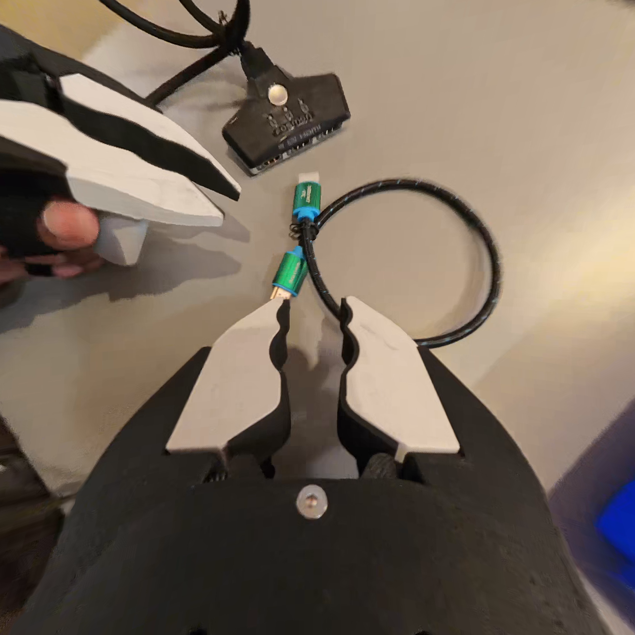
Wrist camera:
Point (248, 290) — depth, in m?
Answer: Depth: 0.194 m.
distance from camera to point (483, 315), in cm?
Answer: It's about 17.0 cm away.
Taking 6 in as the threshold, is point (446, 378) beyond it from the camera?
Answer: no
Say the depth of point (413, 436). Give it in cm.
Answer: Close to 6.5 cm.
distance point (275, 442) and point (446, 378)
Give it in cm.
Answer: approx 5.4 cm
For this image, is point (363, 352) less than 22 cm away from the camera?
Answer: yes
